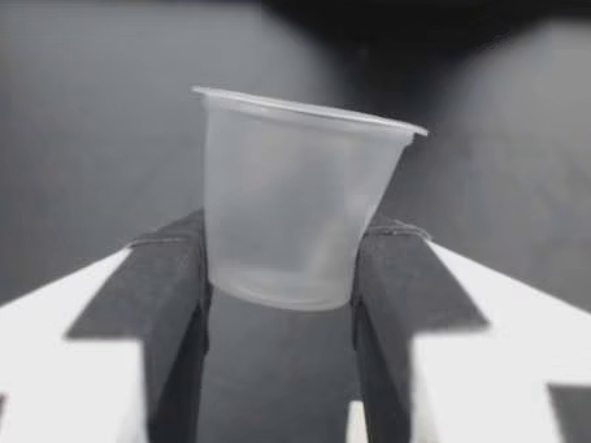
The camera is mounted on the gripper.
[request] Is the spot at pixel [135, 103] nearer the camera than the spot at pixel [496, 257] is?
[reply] no
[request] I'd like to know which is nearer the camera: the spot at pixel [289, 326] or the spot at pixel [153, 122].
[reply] spot at pixel [289, 326]
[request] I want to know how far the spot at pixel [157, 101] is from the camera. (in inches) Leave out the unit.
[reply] 17.3
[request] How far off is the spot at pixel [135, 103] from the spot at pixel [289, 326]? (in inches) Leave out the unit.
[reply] 7.0
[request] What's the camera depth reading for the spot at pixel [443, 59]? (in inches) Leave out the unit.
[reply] 18.7
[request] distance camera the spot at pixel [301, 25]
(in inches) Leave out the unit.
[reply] 19.9
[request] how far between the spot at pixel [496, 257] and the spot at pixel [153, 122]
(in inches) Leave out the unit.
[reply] 7.4
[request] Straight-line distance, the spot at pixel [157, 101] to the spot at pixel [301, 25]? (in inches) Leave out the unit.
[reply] 4.6
